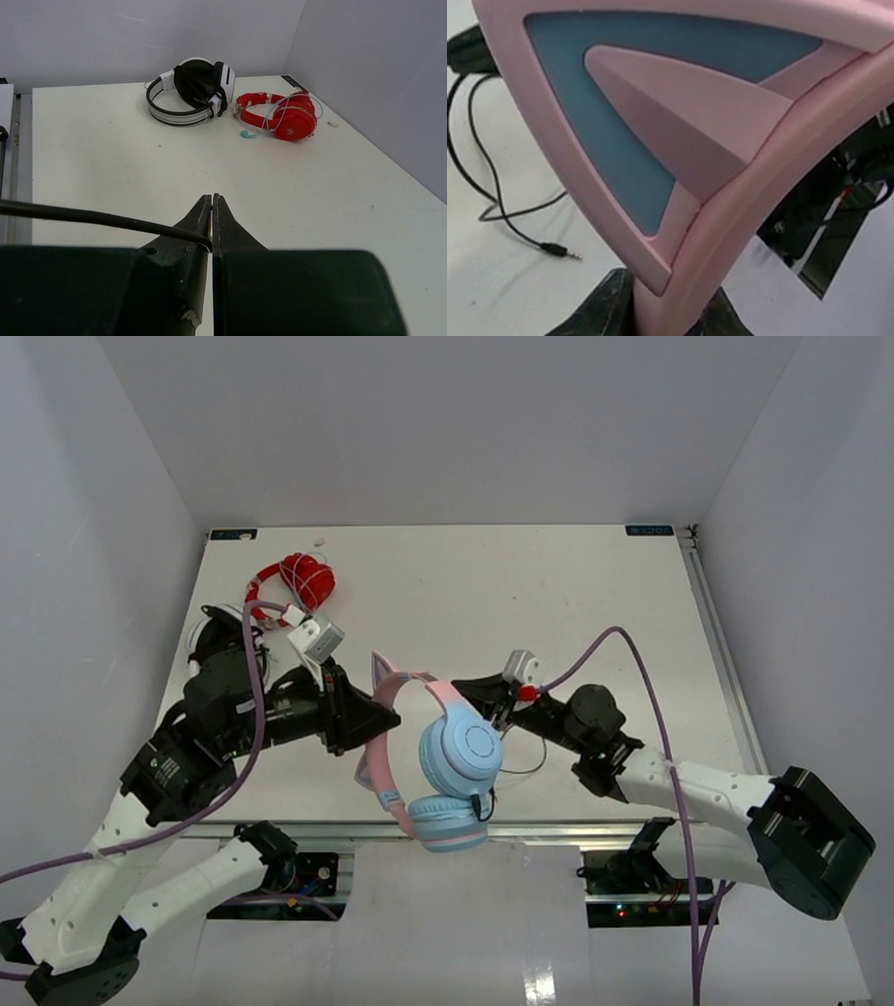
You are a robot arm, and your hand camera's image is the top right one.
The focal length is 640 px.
The range from the camera to the cat ear at (667, 95) is 85 millimeters.
The distance of the bare jack plug at (565, 253) from the cat ear at (667, 95) is about 425 millimeters.
Along the camera's viewing axis, the bare jack plug at (565, 253) is 495 millimeters out.
The z-distance from the camera to the spot at (722, 219) is 92 millimeters.
The spot at (653, 232) sits 96 millimeters from the camera.
The spot at (673, 193) sits 93 millimeters from the camera.
In camera coordinates, the spot at (481, 299) has a depth of 455 millimeters.
The spot at (481, 299) lies at a distance from the spot at (653, 232) of about 391 millimeters.
